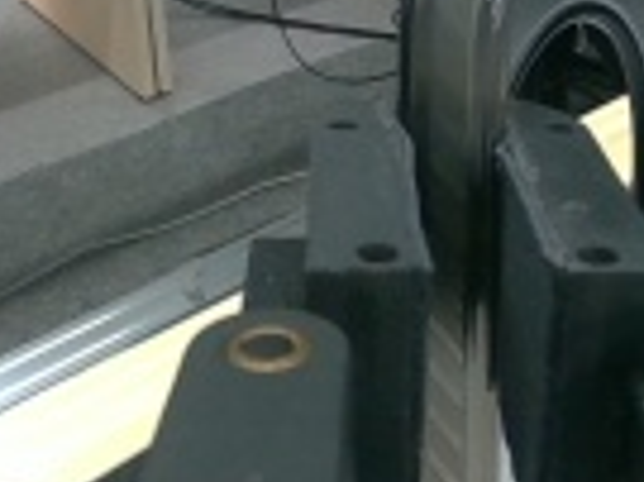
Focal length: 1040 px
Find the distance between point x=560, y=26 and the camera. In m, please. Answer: 0.12 m
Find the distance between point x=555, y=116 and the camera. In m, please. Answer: 0.11 m
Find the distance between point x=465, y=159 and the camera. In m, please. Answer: 0.11 m
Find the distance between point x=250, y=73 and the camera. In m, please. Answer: 1.95 m
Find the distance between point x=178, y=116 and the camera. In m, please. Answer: 1.85 m
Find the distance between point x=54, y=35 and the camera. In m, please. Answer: 2.10 m
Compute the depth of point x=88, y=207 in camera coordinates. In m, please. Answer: 1.66 m
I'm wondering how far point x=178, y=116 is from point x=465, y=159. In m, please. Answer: 1.77 m
